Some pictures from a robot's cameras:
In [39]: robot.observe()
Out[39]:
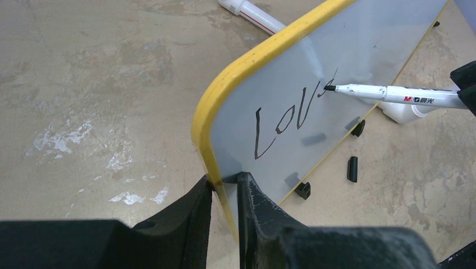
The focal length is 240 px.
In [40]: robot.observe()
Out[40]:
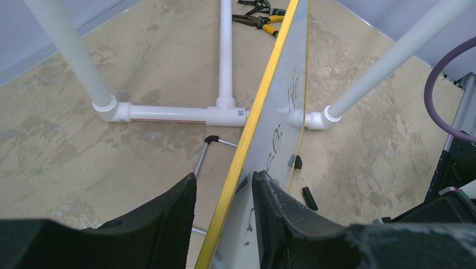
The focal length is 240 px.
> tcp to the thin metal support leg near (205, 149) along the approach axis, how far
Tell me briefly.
Something like 178 millimeters.
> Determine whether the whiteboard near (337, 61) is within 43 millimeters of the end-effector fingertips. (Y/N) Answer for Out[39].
N.
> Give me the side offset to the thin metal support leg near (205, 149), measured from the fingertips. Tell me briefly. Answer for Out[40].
It's 54 millimeters to the left.
